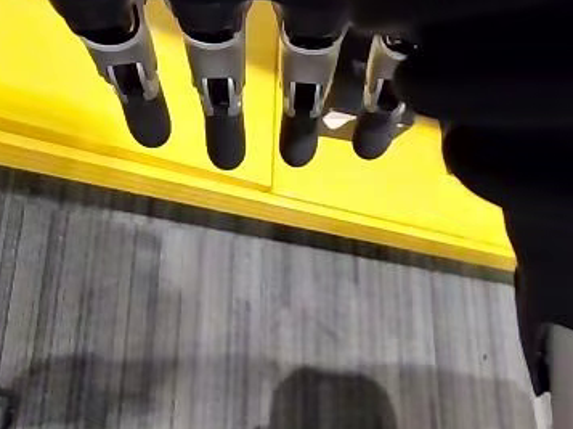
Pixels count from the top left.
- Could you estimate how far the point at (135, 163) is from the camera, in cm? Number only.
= 43.0
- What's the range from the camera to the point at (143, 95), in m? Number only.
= 0.158
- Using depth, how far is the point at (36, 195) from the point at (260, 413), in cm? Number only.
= 38.2
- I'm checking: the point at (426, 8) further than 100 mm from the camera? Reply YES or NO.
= NO
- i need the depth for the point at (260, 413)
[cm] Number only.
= 62.7
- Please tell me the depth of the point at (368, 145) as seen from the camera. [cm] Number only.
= 18.0
